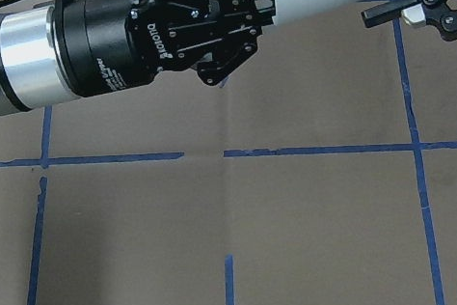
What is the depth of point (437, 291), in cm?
79.7
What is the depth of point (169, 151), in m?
0.895
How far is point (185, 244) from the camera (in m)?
0.835
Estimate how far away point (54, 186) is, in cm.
87.7
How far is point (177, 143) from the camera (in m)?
0.898
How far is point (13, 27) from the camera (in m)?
0.501
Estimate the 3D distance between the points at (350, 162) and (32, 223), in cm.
41.6
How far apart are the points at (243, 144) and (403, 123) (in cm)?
21.4
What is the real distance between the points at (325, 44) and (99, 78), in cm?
51.5
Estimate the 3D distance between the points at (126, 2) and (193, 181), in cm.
40.7
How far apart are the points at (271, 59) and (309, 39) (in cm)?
6.2
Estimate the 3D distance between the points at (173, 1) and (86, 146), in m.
0.452
